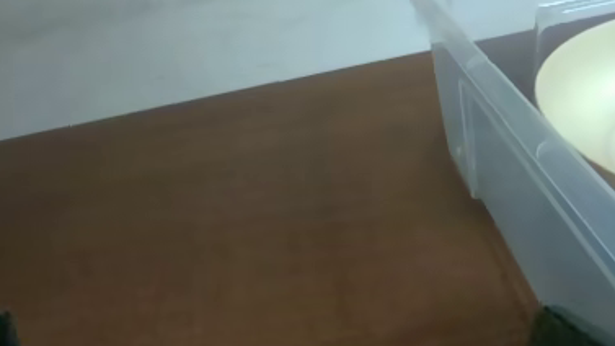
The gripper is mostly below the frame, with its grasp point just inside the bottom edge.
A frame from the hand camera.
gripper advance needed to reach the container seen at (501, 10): 326 mm
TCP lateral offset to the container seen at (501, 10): 163 mm right
